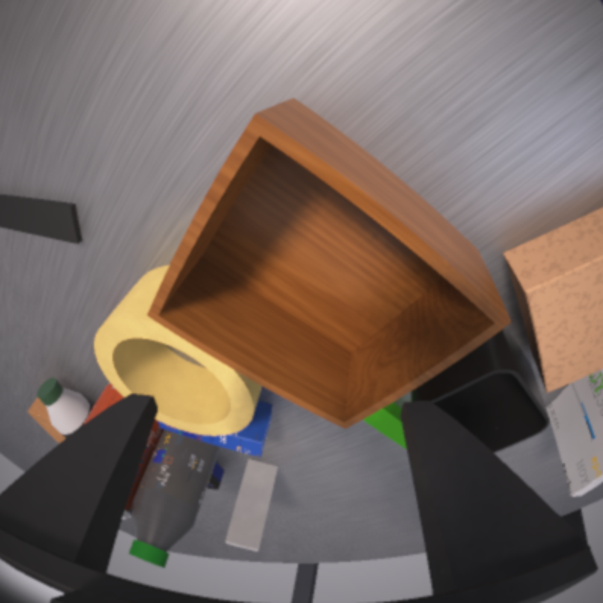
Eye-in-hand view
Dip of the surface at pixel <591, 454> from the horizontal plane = 90 deg
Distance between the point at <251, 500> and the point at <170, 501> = 10.2 cm
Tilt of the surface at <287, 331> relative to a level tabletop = 90 deg
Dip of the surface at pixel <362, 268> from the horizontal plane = 0 deg
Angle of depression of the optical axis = 51 deg
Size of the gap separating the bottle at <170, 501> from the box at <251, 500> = 4.3 cm
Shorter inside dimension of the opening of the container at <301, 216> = 8.9 cm
